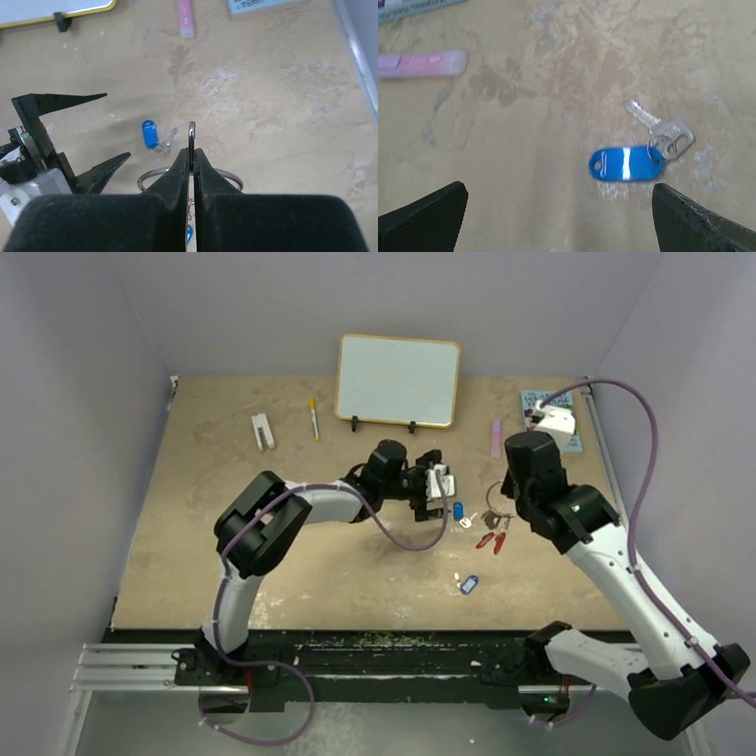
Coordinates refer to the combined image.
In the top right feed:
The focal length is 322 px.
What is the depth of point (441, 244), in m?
0.119
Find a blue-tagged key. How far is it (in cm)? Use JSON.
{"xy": [626, 165], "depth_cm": 20.4}
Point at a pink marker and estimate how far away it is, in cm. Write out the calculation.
Pixel: (417, 64)
Edges: (417, 54), (419, 76)
Size in pixels = √((419 − 417)² + (76 − 54)²) = 22 px
Actual size ≈ 2.1 cm
Distance from the camera = focal length × actual size ÷ size in pixels = 322 × 2.1 ÷ 22 = 30.7 cm
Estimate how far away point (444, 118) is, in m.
0.284
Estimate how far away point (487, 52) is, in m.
0.292
